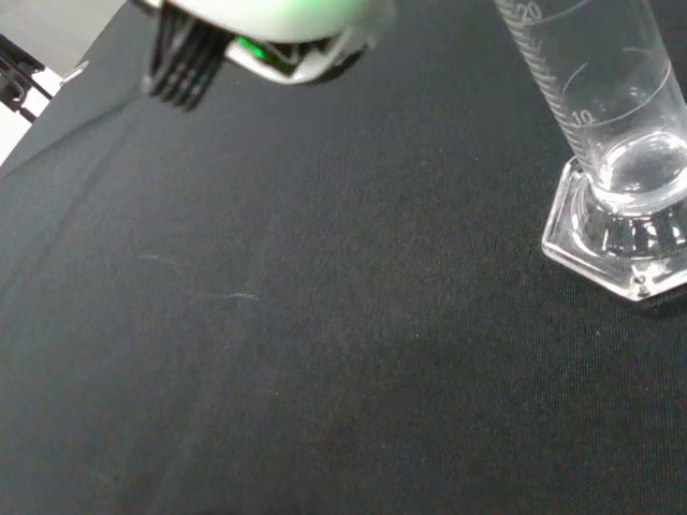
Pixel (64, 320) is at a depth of 36.7 centimetres.
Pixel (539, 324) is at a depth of 17.8 centimetres.
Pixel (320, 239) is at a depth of 26.5 centimetres.
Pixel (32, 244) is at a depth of 48.5 centimetres.
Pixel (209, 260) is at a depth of 31.0 centimetres.
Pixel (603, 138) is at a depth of 15.6 centimetres.
